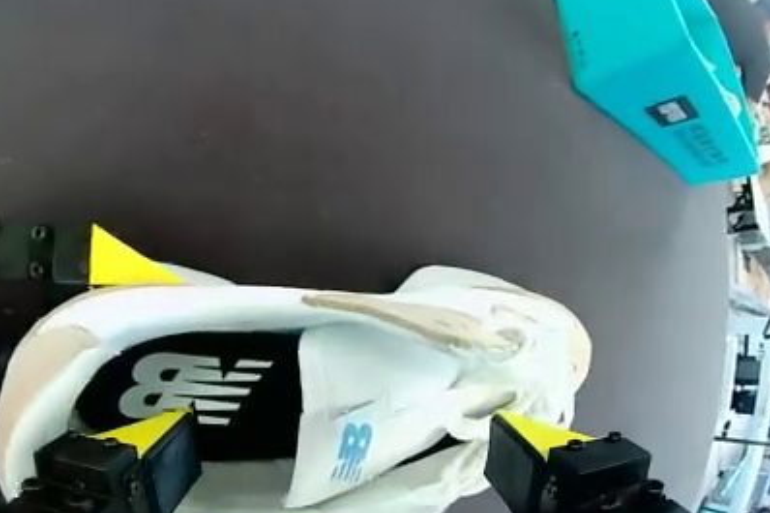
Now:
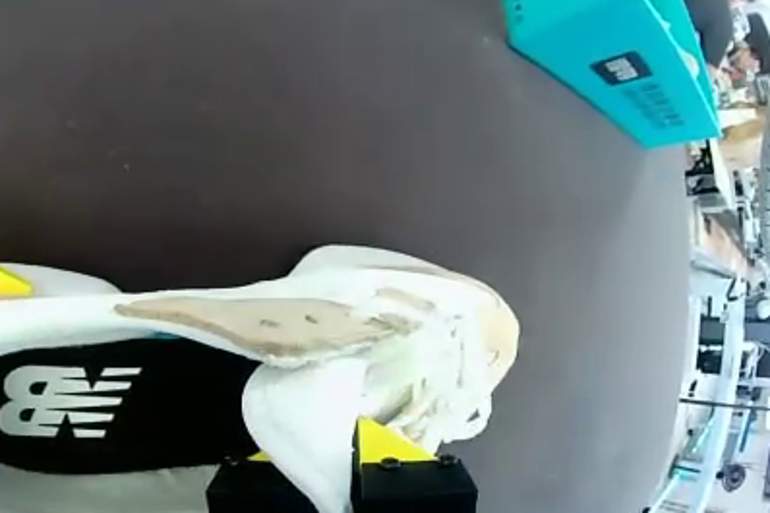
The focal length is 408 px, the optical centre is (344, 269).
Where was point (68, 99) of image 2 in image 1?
[190, 109]
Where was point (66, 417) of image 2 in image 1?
[193, 403]
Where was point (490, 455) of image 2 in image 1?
hidden
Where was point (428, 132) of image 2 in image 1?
[507, 167]
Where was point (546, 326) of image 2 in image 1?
[601, 352]
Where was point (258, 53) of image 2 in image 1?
[364, 85]
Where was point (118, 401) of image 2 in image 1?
[247, 392]
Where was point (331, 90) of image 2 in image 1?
[427, 124]
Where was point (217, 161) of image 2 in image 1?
[330, 181]
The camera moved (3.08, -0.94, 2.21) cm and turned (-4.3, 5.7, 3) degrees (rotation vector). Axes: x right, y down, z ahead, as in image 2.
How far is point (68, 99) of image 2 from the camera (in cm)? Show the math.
Match in image 1: (190, 109)
Lens distortion: too large to triangulate
Depth: about 15.0 cm
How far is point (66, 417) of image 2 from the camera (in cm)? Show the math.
Match in image 1: (193, 403)
Lens distortion: too large to triangulate
Depth: about 12.1 cm
